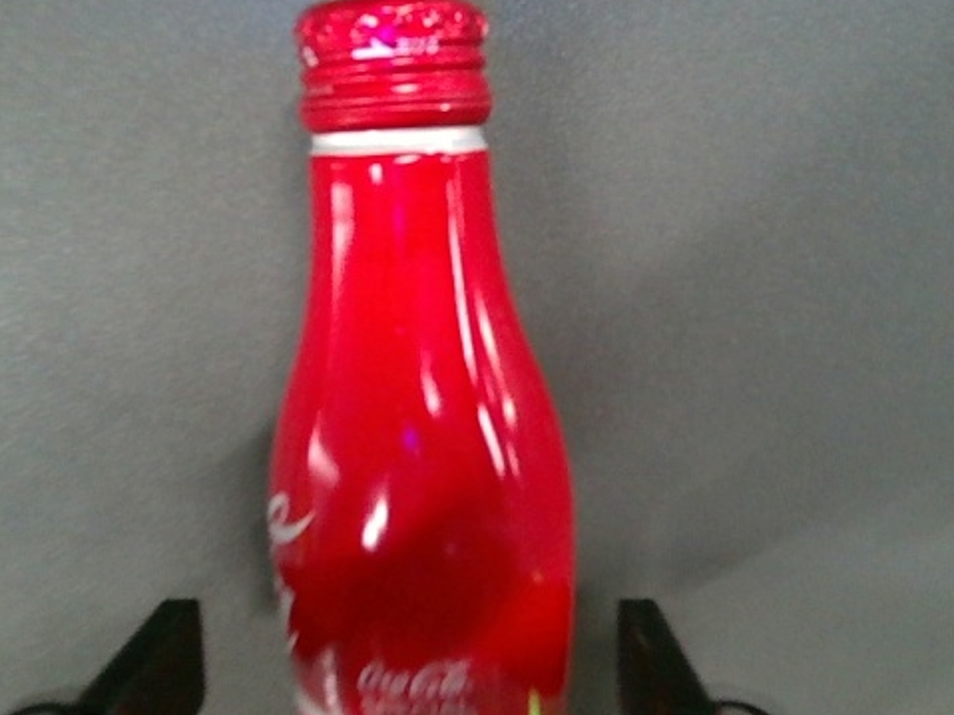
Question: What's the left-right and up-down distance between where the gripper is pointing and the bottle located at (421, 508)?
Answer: right: 0.6cm / up: 3.5cm

